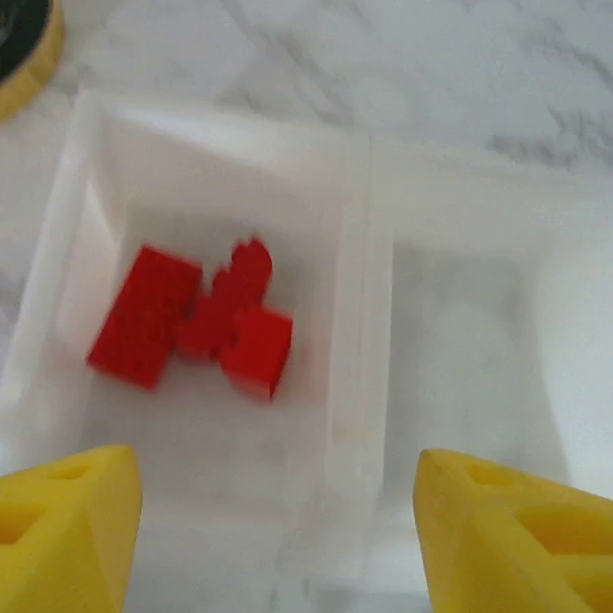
(1) How big is the sideways gap from the hand to the red lego near [132, 349], and which way?
Solution: 6.7 centimeters to the left
(2) 9 centimeters forward along the gripper axis — would that still leave it short of the red lego near [132, 349]? Write 1 for yes and 0 for no.
Solution: 1
